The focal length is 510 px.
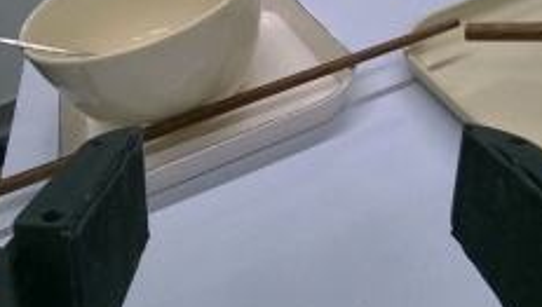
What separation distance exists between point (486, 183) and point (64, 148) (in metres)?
0.212

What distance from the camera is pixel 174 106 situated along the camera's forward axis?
229 millimetres

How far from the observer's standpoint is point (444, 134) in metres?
0.219

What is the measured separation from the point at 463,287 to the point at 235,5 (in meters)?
0.139

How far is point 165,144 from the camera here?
254mm

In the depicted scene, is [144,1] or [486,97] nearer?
[486,97]

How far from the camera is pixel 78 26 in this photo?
274 mm

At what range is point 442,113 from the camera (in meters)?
0.229

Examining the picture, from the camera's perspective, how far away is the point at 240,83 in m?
0.252

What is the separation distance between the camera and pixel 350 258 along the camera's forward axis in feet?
0.610

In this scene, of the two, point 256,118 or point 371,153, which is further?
point 256,118

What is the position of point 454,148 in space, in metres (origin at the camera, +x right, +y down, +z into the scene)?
(0.075, -0.002, 0.212)

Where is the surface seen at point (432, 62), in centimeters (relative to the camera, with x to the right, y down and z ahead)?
(7.9, -4.5, 25.2)

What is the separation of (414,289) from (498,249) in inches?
3.34

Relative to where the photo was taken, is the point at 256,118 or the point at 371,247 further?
the point at 256,118

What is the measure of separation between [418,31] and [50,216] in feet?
0.701

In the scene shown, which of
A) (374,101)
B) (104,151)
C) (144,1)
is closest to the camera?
(104,151)

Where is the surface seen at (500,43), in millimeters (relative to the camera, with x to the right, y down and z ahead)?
(112, -54, 251)

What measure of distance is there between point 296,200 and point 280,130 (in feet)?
0.117

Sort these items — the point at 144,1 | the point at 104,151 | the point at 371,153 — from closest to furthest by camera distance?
the point at 104,151 → the point at 371,153 → the point at 144,1

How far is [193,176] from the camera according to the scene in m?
0.234

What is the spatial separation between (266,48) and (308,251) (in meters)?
0.146

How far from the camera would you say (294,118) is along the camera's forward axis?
0.228 metres
